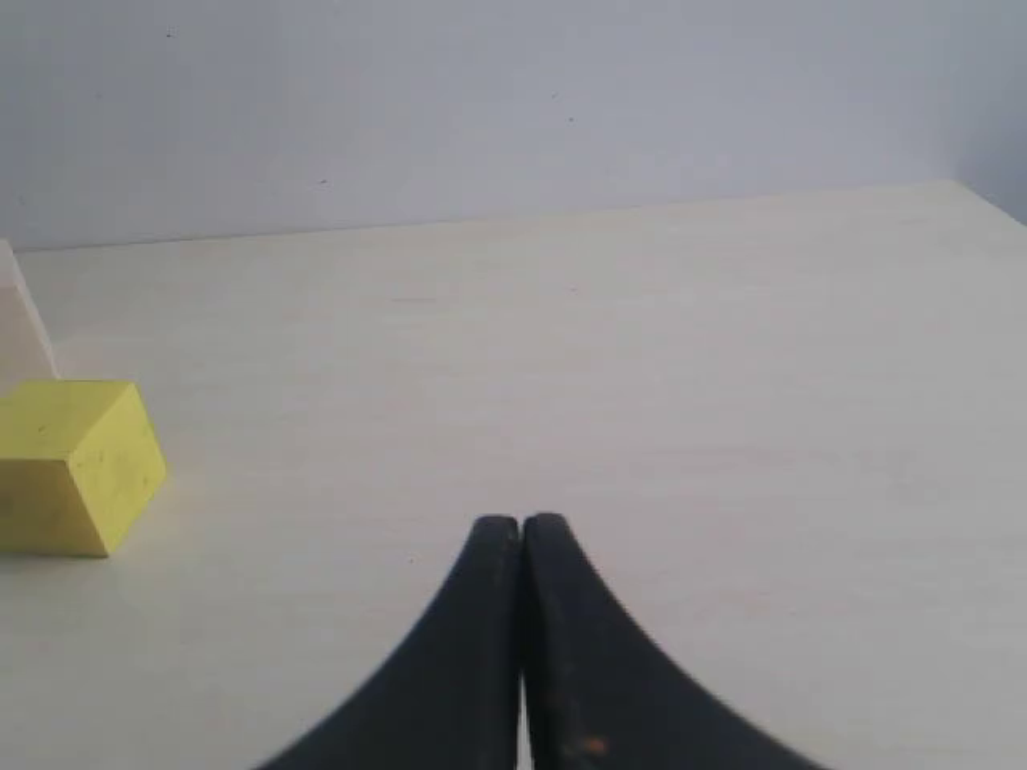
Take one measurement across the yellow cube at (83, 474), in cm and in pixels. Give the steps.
Physical size ≈ 8.4 cm
Opposite edges: (83, 380), (83, 555)
Size in pixels = 555 - 380 = 175 px
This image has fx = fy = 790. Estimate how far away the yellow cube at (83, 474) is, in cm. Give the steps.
Distance from the camera = focal length × physical size / size in pixels = 790 × 8.4 / 175 = 37.9 cm
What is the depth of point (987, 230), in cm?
62.4
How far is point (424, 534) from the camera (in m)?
0.378
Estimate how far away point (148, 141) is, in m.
0.646
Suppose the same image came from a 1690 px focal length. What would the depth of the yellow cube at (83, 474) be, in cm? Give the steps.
Distance from the camera = focal length × physical size / size in pixels = 1690 × 8.4 / 175 = 81.1 cm
